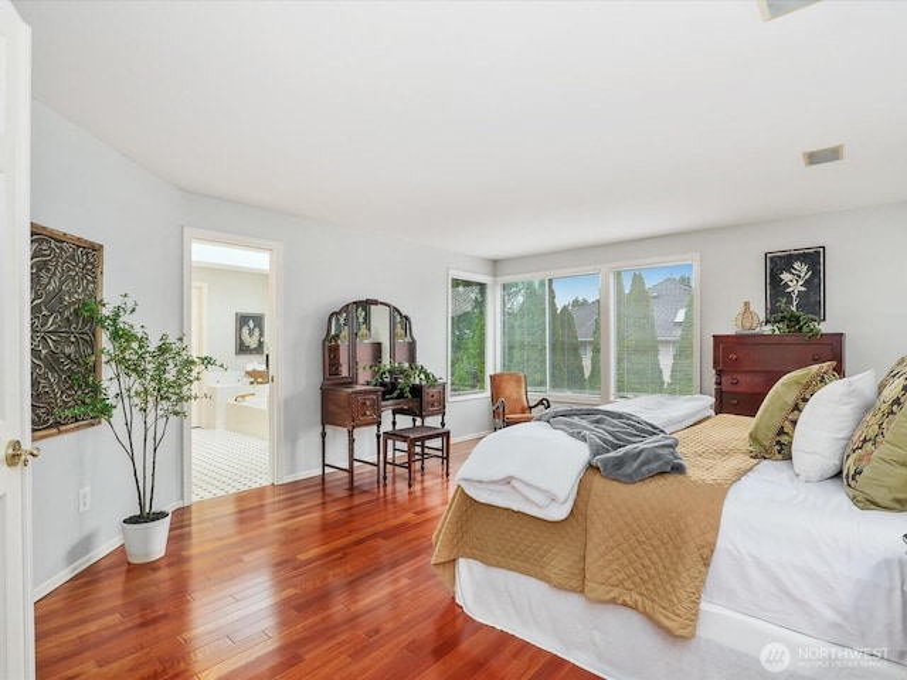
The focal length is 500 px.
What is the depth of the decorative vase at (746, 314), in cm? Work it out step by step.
Endpoints: (747, 300), (747, 332)
Physical size ~ 28.5 cm
Size in pixels = 332 - 300 = 32 px
Depth = focal length * physical size / size in pixels = 500 * 28.5 / 32 = 445.3 cm
